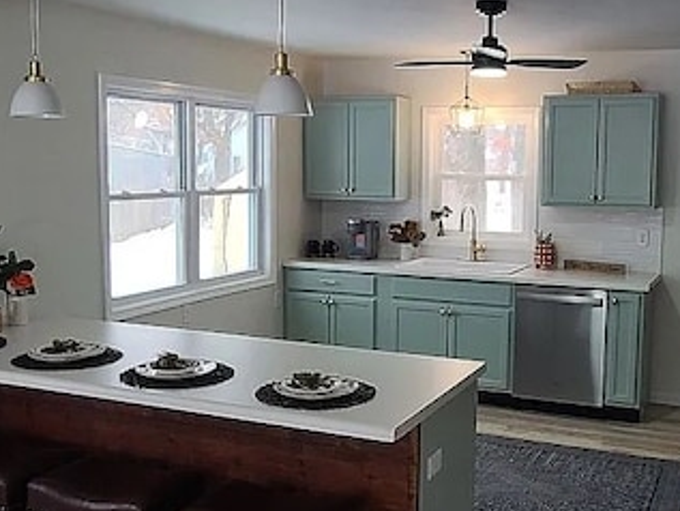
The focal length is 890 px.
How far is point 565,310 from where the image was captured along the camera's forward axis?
17.7 feet

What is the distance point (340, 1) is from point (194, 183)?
5.99 feet

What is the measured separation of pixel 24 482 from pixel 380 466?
1149 mm

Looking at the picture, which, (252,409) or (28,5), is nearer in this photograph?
(252,409)

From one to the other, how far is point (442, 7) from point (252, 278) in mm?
2552

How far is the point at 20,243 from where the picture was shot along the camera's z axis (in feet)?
13.7

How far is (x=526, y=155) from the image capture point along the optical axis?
6.04m

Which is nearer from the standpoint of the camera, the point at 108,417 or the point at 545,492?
the point at 108,417

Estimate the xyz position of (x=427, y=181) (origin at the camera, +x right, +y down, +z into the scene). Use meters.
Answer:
(0.64, -0.53, 6.39)

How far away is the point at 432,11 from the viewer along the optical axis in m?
4.24

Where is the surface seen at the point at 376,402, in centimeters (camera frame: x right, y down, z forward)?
(11, 45, 272)

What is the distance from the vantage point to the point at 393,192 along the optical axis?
6.24m

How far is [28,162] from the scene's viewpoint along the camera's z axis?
4.20m

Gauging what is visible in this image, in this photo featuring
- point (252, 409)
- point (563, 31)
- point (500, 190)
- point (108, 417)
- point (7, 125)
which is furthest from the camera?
point (500, 190)

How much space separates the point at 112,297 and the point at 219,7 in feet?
5.34

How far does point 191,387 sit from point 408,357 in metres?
0.84

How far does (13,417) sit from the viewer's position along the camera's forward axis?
350 cm

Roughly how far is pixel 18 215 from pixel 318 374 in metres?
1.93

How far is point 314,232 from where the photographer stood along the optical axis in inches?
265

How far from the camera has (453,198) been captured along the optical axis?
636 cm

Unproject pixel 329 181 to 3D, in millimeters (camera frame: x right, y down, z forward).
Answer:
(-72, -534, 6429)

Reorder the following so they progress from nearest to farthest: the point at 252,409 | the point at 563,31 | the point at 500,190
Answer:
the point at 252,409 < the point at 563,31 < the point at 500,190
